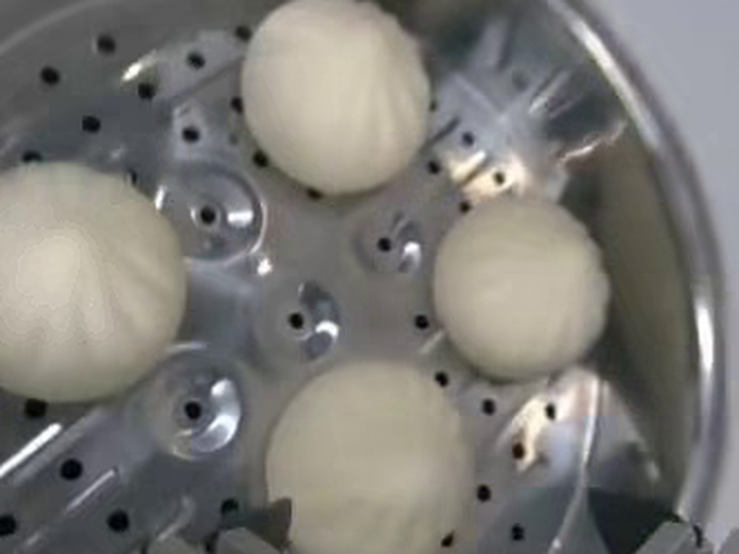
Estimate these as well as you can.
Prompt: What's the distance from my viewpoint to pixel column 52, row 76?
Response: Depth: 28.3 centimeters.

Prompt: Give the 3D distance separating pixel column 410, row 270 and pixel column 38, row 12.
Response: My estimate is 16.6 centimeters.

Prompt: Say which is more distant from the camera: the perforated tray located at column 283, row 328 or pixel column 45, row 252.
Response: The farther one is the perforated tray located at column 283, row 328.

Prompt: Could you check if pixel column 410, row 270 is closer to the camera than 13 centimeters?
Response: no

